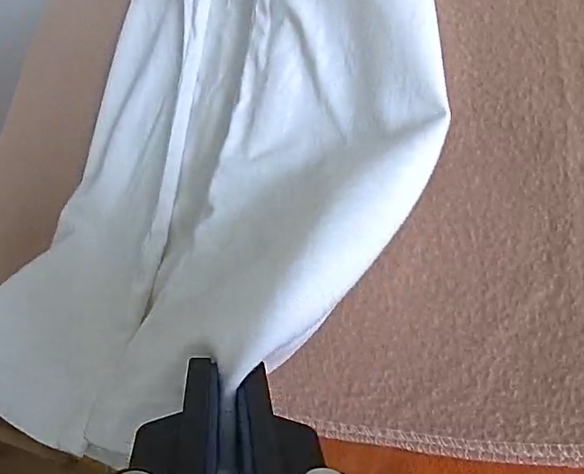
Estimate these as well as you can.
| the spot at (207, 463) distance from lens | 3.5 inches |
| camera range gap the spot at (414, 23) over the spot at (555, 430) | 2.6 inches |
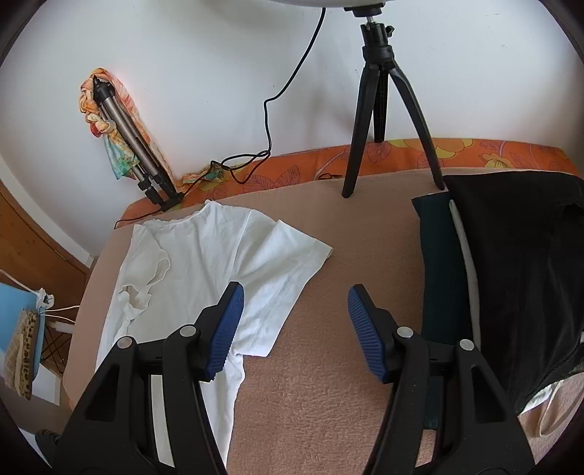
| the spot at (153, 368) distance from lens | 2.4 inches |
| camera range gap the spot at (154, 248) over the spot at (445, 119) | 2.6 inches |
